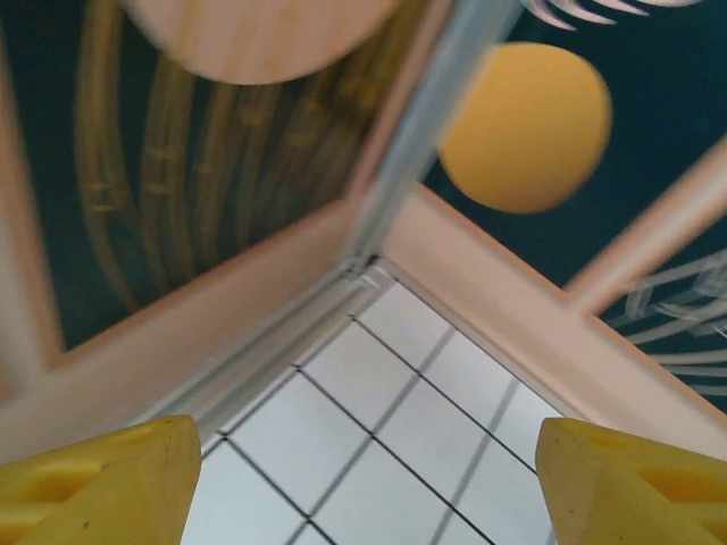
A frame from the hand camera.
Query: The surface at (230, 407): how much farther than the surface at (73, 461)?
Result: About 34.0cm.
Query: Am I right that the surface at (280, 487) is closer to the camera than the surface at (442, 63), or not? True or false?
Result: True.
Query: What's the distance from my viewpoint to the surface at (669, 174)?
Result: About 41.1cm.
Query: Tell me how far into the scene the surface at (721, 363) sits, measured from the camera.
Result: About 46.0cm.
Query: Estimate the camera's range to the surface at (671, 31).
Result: About 36.6cm.
